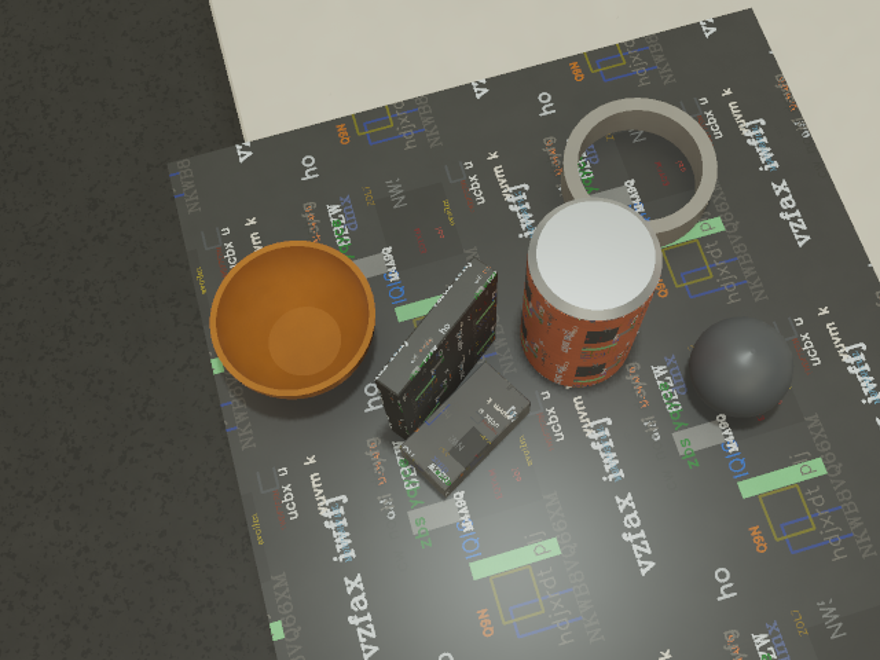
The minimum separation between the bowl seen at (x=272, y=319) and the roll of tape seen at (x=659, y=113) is 14 cm.
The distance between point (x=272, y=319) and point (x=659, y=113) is 27 cm.
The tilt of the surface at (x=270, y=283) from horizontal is 60°.
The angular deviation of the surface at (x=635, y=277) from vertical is 90°.
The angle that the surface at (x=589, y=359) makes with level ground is 90°.
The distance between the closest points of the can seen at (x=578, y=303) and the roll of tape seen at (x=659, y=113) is 3 cm.
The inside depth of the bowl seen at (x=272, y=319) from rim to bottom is 4 cm.
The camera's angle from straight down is 20°.
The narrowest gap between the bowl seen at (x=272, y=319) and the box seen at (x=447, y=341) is 3 cm.
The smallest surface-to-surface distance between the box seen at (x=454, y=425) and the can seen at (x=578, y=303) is 2 cm.
